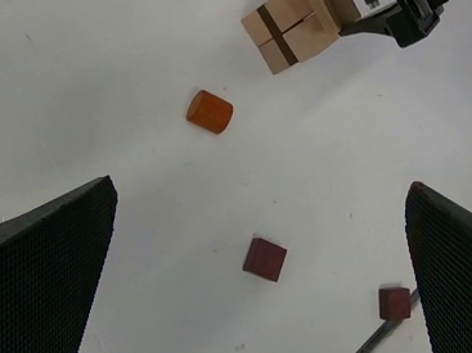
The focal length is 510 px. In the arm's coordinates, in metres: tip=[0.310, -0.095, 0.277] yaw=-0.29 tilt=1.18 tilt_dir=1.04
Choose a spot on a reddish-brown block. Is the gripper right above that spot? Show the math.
Reddish-brown block: pixel (395, 299)
Spot straight below the gripper: (93, 221)
Gap right in the picture ≈ 0.294 m
Gap up in the picture ≈ -0.068 m
Picture right, in the arm's axes = (cos(yaw), sin(yaw)) = (cos(-0.29), sin(-0.29)) = (0.958, -0.286)
Picture up, in the arm's axes = (-sin(yaw), cos(yaw)) = (0.286, 0.958)
Move = gap right · picture right + gap up · picture up = 0.294 · (0.958, -0.286) + (-0.068) · (0.286, 0.958) = (0.262, -0.149) m
Target = tip + move = (0.310, -0.095) + (0.262, -0.149) = (0.572, -0.244) m
Distance to move = √(0.262² + (-0.149)²) = 0.301 m
Lined up (within 0.02 m)? 0.301 ≥ 0.02, so no
